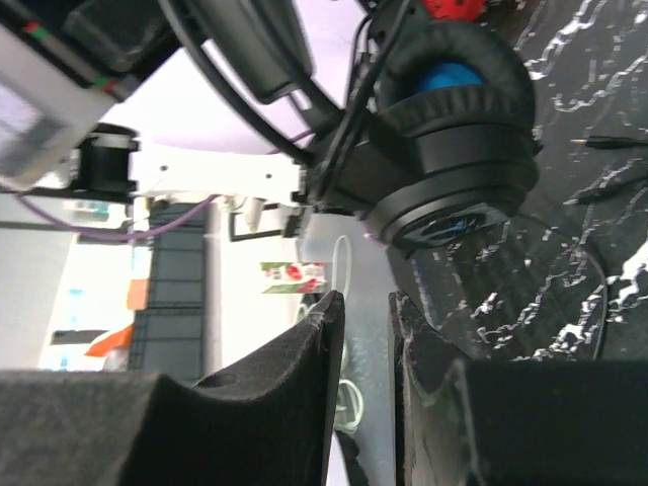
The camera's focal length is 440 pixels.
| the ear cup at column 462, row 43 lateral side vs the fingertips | right |
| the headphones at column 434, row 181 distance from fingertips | 7.3 cm |
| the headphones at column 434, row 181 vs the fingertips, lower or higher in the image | higher |
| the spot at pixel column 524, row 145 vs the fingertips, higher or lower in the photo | higher |
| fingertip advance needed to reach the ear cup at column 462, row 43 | 16.5 cm |
